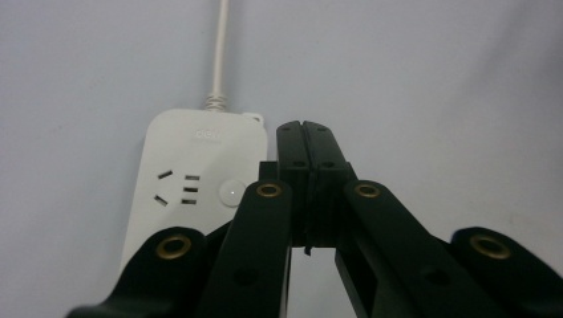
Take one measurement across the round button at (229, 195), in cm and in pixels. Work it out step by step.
Real size ≈ 1.5 cm
Endpoints: (225, 204), (237, 179)
Apparent size = √((237 − 225)² + (204 − 179)²) = 28 px
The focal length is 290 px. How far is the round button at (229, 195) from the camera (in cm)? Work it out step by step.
Depth = focal length × real size ÷ apparent size = 290 × 1.5 ÷ 28 = 15.5 cm
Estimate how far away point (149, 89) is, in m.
0.202
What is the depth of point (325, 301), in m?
0.175
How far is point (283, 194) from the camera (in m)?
0.073
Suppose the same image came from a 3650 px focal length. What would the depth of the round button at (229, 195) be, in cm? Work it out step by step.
Depth = focal length × real size ÷ apparent size = 3650 × 1.5 ÷ 28 = 195.5 cm
